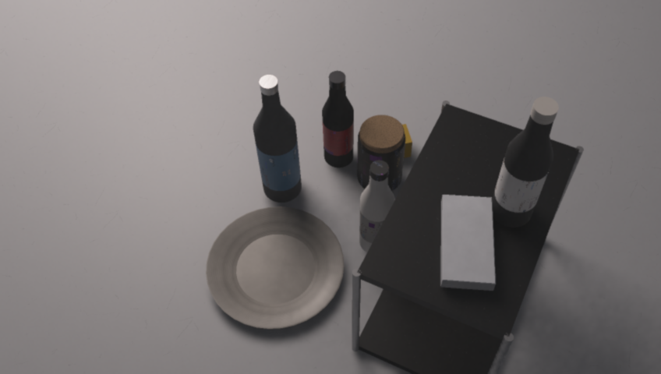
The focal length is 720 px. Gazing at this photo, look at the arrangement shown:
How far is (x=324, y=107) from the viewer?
1343 mm

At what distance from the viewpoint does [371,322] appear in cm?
124.5

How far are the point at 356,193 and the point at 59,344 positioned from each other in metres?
0.602

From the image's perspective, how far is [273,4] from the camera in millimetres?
1733

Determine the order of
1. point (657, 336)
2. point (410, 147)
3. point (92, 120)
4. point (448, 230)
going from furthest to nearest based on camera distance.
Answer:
point (92, 120) → point (410, 147) → point (657, 336) → point (448, 230)

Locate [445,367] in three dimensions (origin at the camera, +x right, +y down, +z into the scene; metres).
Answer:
(0.190, 0.298, 1.196)

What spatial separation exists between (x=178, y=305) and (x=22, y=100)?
2.069 ft

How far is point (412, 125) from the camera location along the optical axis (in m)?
1.510

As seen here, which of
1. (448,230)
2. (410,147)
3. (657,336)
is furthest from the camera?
(410,147)

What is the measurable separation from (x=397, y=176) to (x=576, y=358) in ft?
1.478

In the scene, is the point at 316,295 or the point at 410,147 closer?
the point at 316,295

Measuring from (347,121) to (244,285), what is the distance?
13.95 inches

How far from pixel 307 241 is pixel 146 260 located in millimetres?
299

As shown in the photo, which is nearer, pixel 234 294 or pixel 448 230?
pixel 448 230

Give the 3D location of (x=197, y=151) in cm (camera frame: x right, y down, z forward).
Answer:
(-27.2, -7.3, 148.4)

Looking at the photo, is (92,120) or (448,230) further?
(92,120)

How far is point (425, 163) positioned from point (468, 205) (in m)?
0.108

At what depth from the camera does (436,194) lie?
1.082m

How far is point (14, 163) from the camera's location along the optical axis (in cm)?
147.7

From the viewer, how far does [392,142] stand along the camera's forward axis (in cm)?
130.2

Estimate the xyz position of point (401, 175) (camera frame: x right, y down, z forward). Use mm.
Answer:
(139, -22, 1412)

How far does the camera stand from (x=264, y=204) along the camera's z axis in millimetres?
1406

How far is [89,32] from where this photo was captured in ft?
5.551
